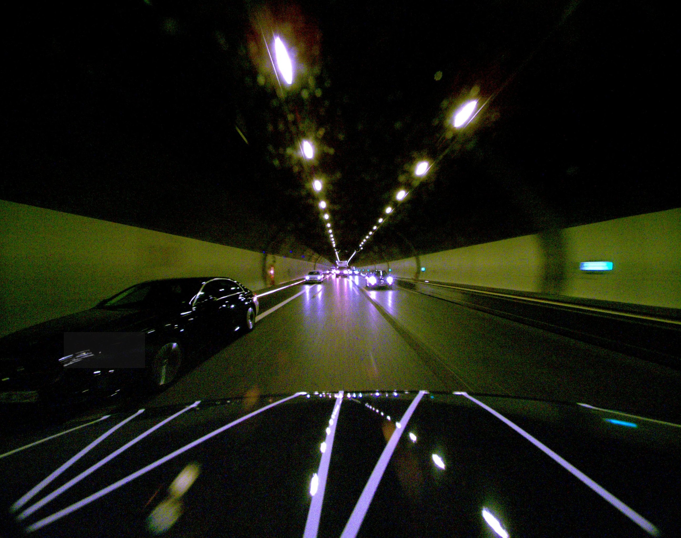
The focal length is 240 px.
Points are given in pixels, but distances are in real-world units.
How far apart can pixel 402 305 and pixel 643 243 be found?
807 cm

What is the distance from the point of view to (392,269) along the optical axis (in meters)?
47.9

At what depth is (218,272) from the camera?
518 inches

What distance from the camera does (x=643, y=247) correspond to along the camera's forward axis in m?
7.90

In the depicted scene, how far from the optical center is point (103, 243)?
6798 millimetres

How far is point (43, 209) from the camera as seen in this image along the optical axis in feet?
17.4

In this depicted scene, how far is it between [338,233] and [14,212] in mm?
38284

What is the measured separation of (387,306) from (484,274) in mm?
10763

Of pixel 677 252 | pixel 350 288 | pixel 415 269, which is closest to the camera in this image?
pixel 677 252

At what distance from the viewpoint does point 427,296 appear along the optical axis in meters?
12.8

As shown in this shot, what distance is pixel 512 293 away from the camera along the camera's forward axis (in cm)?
1231

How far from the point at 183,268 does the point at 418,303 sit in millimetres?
10335

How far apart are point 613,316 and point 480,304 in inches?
135

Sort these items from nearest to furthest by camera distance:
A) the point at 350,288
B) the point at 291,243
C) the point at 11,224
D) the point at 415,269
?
the point at 11,224 < the point at 350,288 < the point at 291,243 < the point at 415,269

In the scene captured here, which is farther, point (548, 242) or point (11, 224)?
point (548, 242)

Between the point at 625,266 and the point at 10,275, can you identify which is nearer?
the point at 10,275

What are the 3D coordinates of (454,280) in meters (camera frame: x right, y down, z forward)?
(9.93, 0.82, 21.13)

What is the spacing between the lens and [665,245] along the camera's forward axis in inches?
289

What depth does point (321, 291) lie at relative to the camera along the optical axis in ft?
58.6

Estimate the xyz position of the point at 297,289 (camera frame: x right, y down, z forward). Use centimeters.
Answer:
(-376, 150, 2014)

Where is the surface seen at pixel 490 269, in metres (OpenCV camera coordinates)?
(10.06, -0.16, 16.20)

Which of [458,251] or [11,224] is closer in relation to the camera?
[11,224]

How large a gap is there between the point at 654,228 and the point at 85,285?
16.8 m
